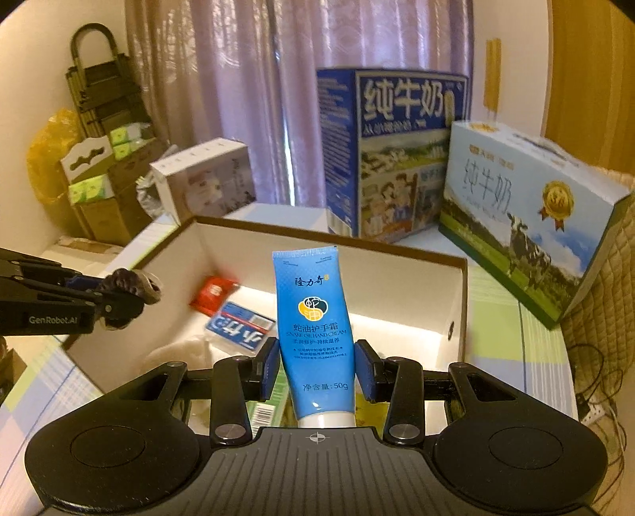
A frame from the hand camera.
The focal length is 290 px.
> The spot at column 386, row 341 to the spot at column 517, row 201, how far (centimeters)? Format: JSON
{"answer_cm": 25.2}
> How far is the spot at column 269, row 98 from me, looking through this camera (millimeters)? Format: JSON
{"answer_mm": 1208}
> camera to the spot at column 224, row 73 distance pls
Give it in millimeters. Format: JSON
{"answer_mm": 1188}
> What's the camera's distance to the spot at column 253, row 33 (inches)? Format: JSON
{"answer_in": 39.6}
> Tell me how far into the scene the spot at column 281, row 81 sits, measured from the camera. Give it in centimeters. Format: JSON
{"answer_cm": 113.2}
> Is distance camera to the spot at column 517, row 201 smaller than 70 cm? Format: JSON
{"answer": true}
